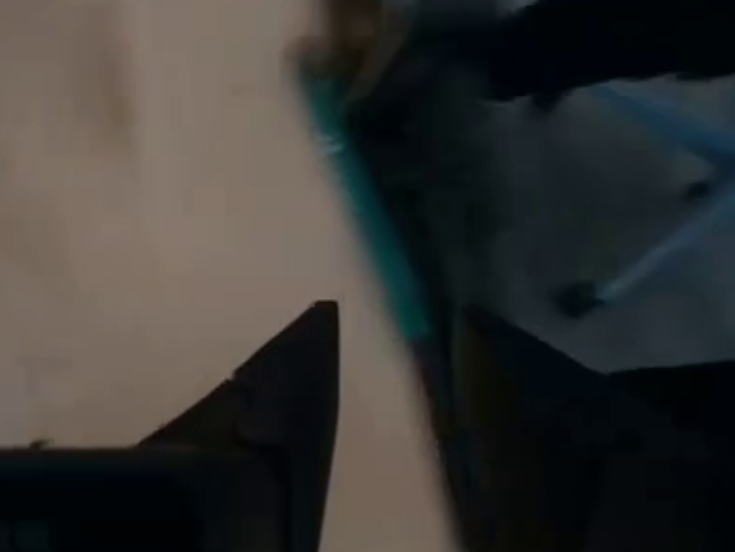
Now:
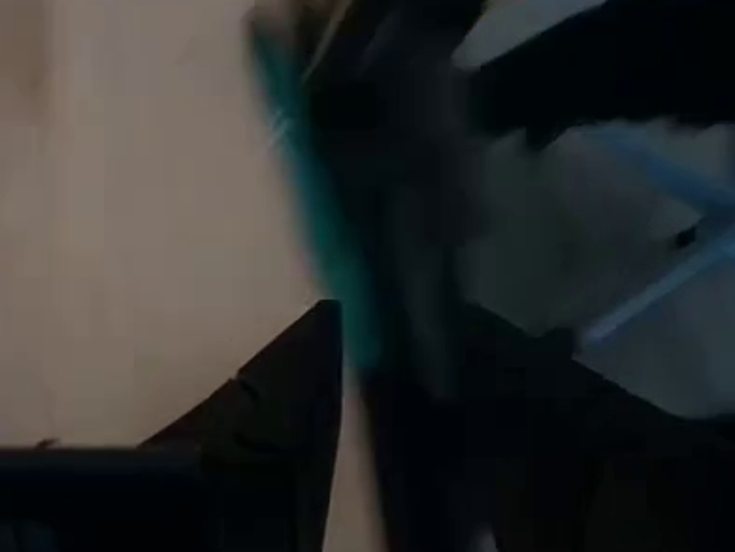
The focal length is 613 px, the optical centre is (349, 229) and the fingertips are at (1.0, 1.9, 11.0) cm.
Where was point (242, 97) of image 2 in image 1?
[287, 121]
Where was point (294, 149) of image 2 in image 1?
[339, 164]
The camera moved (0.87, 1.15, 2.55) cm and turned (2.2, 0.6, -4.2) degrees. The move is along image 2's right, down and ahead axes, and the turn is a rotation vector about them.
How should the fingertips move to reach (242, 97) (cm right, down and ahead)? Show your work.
Same point in image 1: (287, 121)
Lens distortion: small
Without the rotation = (287, 121) rotated by (-2.2, -0.6, 4.2) degrees = (288, 141)
Disparity in x = 288 - 242 = 46 px
Pixels from centre = 288 - 349 = -61 px
Depth = (focal length * move right - pixels from centre * move ahead) / disparity = (613 * 0.87 - (-61) * 2.55) / 46 = (533.31 - (-155.55)) / 46 = 688.86 / 46 = 15.0 cm
Right of the camera = (x - centre x) * depth / focal length = (242 - 349) * 15.0 / 613 = -2.6 cm
Down from the camera = (y - centre y) * depth / focal length = (97 - 229) * 15.0 / 613 = -3.2 cm
From the fingertips = (right, down, depth) - fingertips = (-2.6, -3.2, 15.0) - (1.0, 1.9, 11.0) = (-3.6, -5.1, 4.0) cm
Would the fingertips close on that exact spot? no
